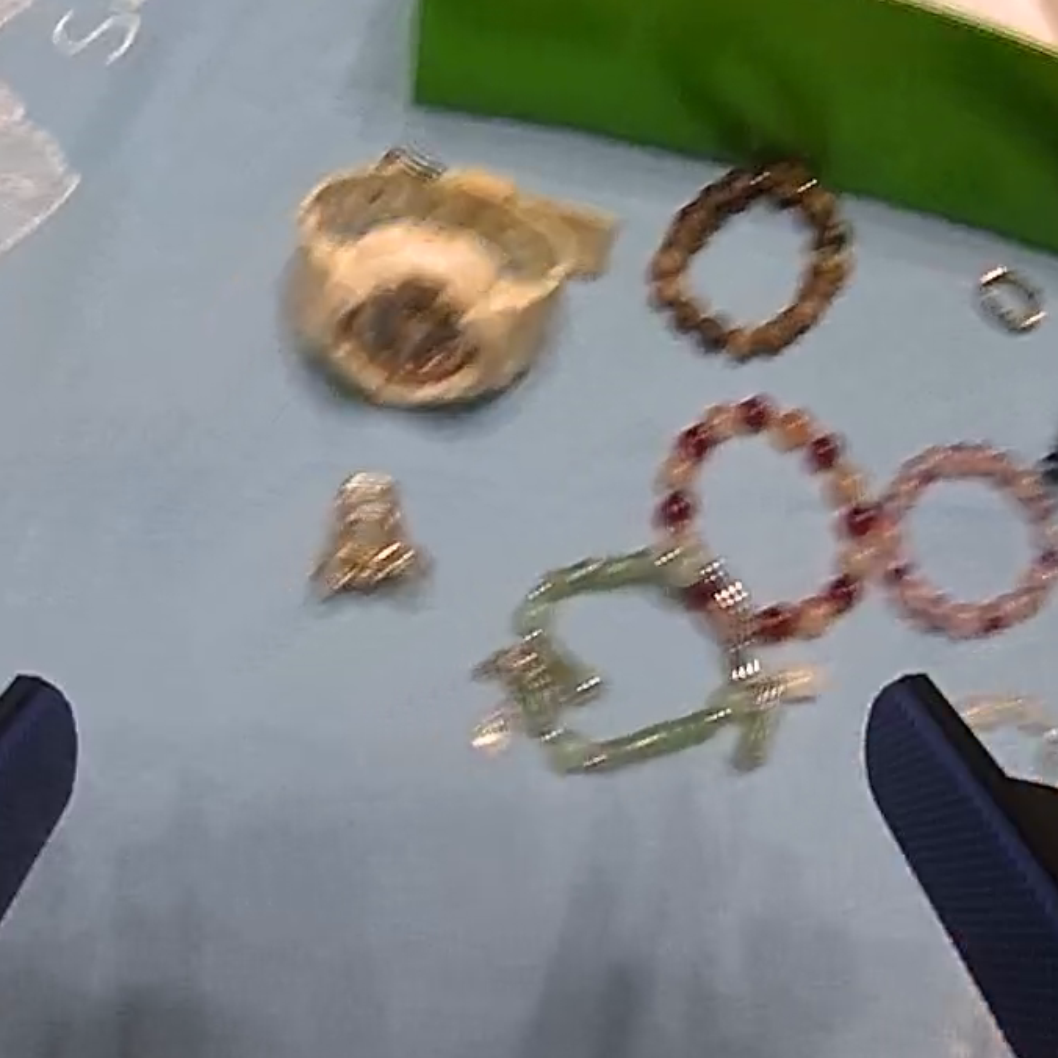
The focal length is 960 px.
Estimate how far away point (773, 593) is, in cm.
20.8
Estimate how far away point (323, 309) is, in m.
0.20
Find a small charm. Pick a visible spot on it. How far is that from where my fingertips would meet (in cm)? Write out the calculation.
Where the fingertips would meet: at (464, 657), depth ≈ 13.1 cm
Small charm: at (363, 536), depth ≈ 20.1 cm
Forward = object depth − fingertip depth = 20.1 − 13.1 = 7.0 cm
Right of the fingertips ≈ -2.1 cm
Down from the fingertips ≈ -0.8 cm
Total distance = √(forward² + right² + down²) = √(7.0² + (-2.1)² + (-0.8)²) = 7.4 cm
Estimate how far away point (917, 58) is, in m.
0.23
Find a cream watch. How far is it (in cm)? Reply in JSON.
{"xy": [420, 299], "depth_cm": 19.9}
